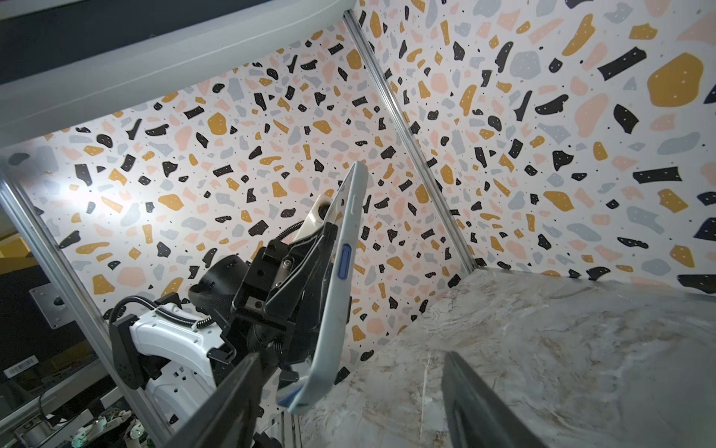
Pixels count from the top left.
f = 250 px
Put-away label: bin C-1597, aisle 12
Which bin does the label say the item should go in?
The label says bin C-1597.

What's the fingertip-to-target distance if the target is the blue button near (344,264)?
about 44 millimetres

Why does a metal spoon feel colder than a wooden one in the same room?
Metal conducts heat away from your hand faster than wood does.

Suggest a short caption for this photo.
Robot arm beside terrazzo-patterned panels

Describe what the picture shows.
A tilted view from a robot's wrist shows a black and white robot arm holding or carrying a pale, slim object over a marbled surface, with colourfully speckled panels behind.

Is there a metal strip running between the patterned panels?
Yes, a thin metal strip runs along the corner where the panels meet.

